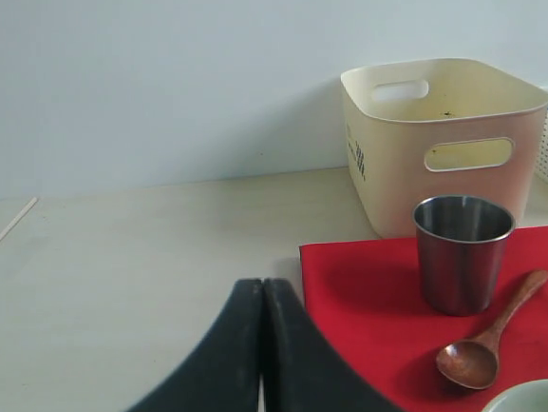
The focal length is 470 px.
Q: What depth does the camera see the spot at <85, 410> at? No need to be exact.
A: ~35 centimetres
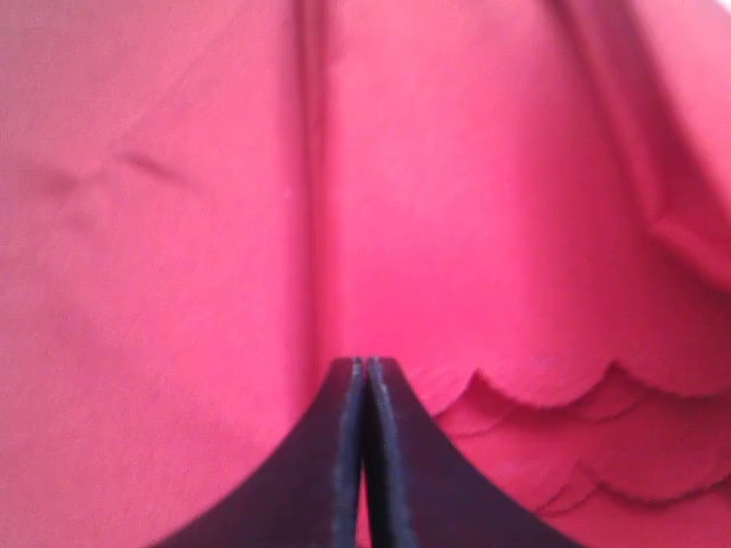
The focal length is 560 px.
Q: What depth does the camera see the spot at <388, 449> at? No need to be exact.
A: ~8 centimetres
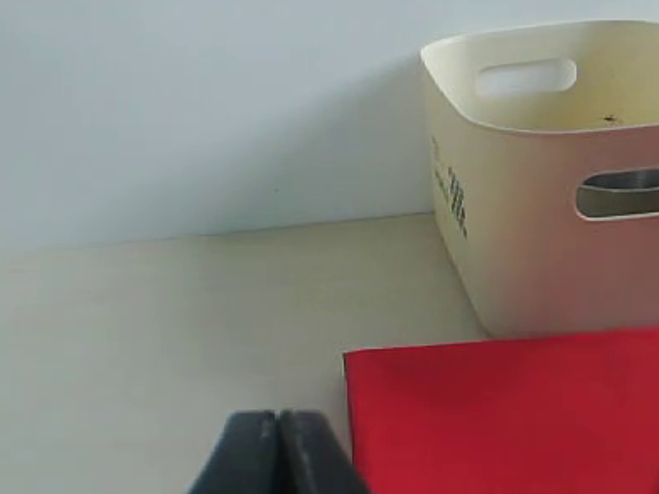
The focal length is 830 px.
Q: What depth does the camera see the spot at <626, 147> at? No need to be exact.
A: ~42 centimetres
